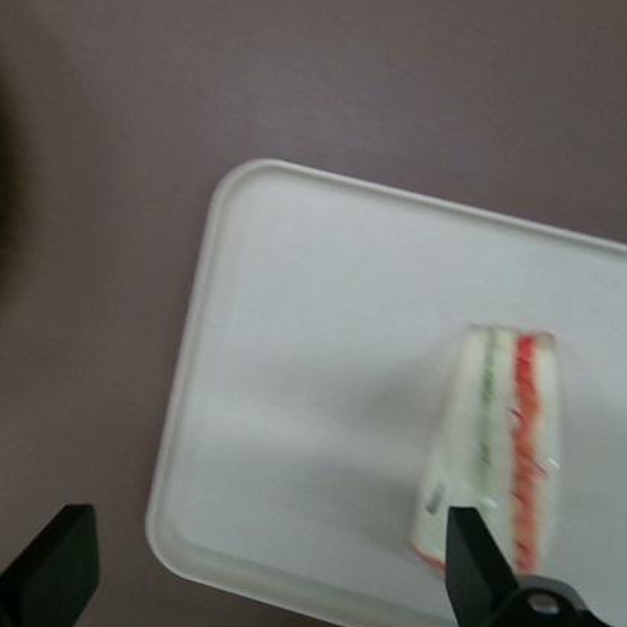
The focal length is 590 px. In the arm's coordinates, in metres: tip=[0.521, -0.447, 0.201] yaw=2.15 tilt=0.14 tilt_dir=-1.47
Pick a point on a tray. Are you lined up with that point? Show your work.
Tray: at (341, 286)
Spot straight below the gripper: (339, 378)
Offset right in the picture ≈ 0.001 m
Offset up in the picture ≈ 0.055 m
Picture right, in the arm's axes = (cos(yaw), sin(yaw)) = (cos(2.15), sin(2.15)) = (-0.547, 0.837)
Picture up, in the arm's axes = (-sin(yaw), cos(yaw)) = (-0.837, -0.547)
Move = offset right × picture right + offset up × picture up = 0.001 × (-0.547, 0.837) + 0.055 × (-0.837, -0.547) = (-0.047, -0.029) m
New position = tip + move = (0.521, -0.447) + (-0.047, -0.029) = (0.474, -0.476) m
Length of the move = √((-0.047)² + (-0.029)²) = 0.055 m
Lined up (within 0.02 m)? 0.055 ≥ 0.02, so no
